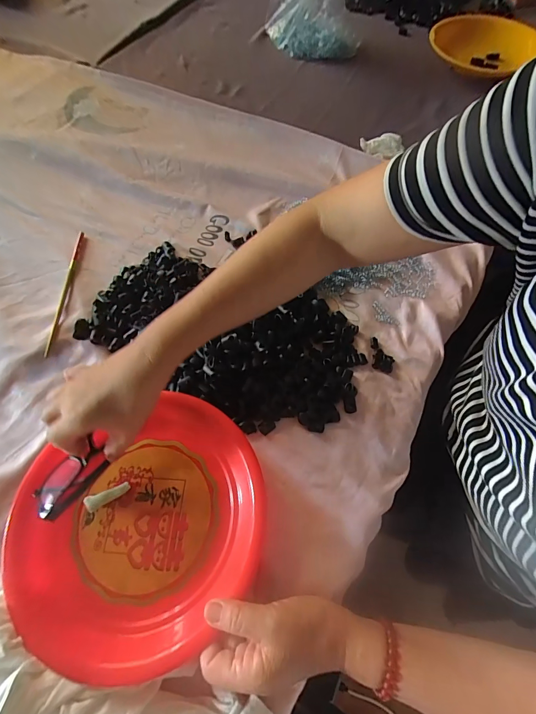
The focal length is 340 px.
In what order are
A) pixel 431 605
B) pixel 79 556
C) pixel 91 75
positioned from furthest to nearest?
1. pixel 91 75
2. pixel 431 605
3. pixel 79 556

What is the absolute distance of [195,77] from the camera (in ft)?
2.399

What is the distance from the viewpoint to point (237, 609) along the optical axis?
0.949 feet

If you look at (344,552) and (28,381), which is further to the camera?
(28,381)

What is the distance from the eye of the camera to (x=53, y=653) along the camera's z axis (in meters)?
0.298

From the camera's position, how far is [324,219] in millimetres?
312

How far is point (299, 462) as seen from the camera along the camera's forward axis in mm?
397

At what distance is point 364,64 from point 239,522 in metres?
0.918

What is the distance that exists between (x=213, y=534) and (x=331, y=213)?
33.8 cm

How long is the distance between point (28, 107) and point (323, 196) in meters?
0.694

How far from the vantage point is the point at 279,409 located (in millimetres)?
414

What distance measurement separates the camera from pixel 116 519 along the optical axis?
1.180 feet

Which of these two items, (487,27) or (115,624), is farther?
(487,27)

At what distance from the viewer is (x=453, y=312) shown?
18.92 inches

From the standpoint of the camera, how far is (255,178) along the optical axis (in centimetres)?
57.6

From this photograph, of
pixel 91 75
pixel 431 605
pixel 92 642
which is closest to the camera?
pixel 92 642

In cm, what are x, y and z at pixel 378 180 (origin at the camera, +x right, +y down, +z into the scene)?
(9.2, -14.6, 28.0)

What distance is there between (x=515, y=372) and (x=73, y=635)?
0.448 meters

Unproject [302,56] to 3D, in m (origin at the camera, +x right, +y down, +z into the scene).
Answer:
(0.079, -0.681, 0.765)

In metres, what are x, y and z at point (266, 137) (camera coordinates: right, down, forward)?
(-0.003, -0.399, 0.612)

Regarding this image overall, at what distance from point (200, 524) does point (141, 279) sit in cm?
32.7

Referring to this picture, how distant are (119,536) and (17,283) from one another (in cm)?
39.3

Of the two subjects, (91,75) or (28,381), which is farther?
(91,75)
